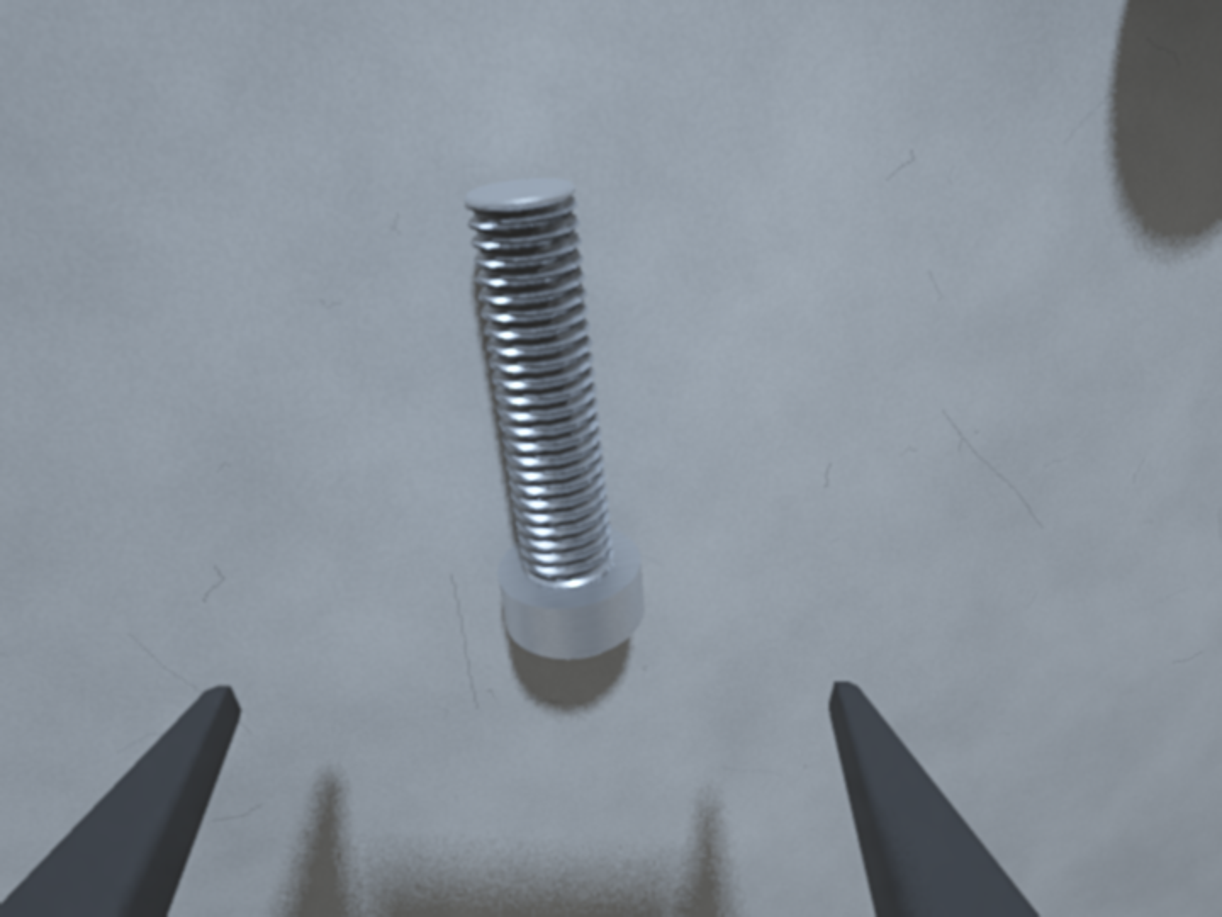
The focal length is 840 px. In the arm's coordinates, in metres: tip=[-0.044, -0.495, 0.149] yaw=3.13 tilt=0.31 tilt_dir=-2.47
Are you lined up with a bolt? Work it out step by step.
Bolt: pixel (550, 427)
Spot straight below the gripper: (487, 505)
Gap right in the picture ~ 0.009 m
Gap up in the picture ~ 0.023 m
Picture right, in the arm's axes = (cos(yaw), sin(yaw)) = (cos(3.13), sin(3.13)) = (-1.000, 0.012)
Picture up, in the arm's axes = (-sin(yaw), cos(yaw)) = (-0.012, -1.000)
Move = gap right * picture right + gap up * picture up = 0.009 * (-1.000, 0.012) + 0.023 * (-0.012, -1.000) = (-0.009, -0.023) m
Goal = tip + move = (-0.044, -0.495) + (-0.009, -0.023) = (-0.053, -0.518) m
Length of the move = sqrt((-0.009)**2 + (-0.023)**2) = 0.025 m
Lined up (within 0.02 m)? 0.025 >= 0.02, so no
